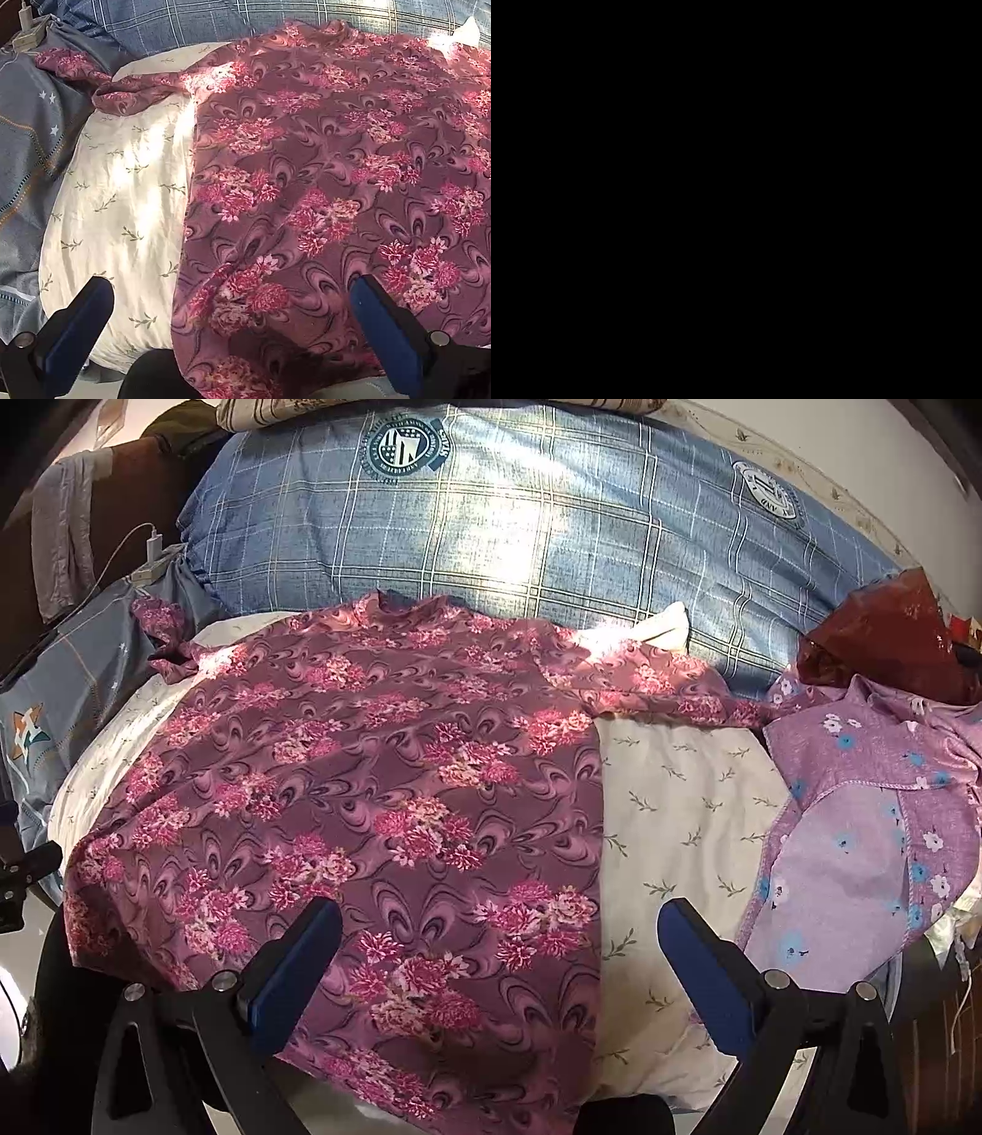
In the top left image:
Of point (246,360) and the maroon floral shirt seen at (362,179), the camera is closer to point (246,360).
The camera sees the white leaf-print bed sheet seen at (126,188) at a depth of 25.8cm.
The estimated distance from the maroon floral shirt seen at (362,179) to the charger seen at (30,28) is 67.2cm.
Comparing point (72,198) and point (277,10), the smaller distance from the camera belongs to point (72,198).
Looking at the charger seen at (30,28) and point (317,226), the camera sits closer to point (317,226).
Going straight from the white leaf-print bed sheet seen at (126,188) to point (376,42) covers 46.3cm.
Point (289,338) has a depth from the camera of 17.9cm.
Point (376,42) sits 41.0cm from the camera.
